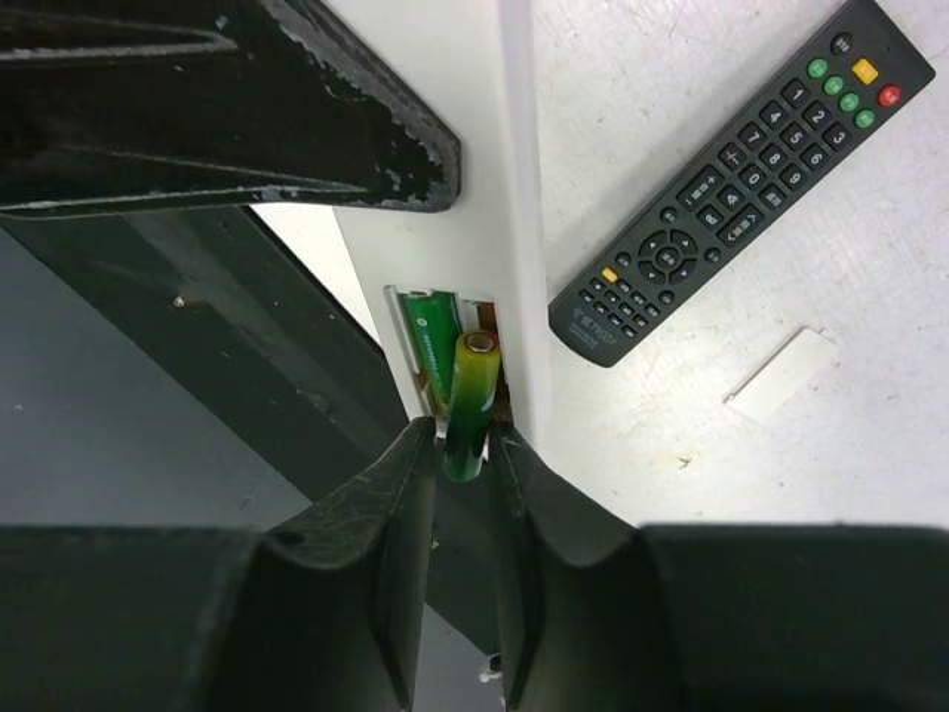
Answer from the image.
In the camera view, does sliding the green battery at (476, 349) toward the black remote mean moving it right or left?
right
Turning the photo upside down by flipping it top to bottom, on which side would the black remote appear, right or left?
right
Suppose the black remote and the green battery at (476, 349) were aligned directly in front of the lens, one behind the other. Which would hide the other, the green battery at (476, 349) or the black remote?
the green battery
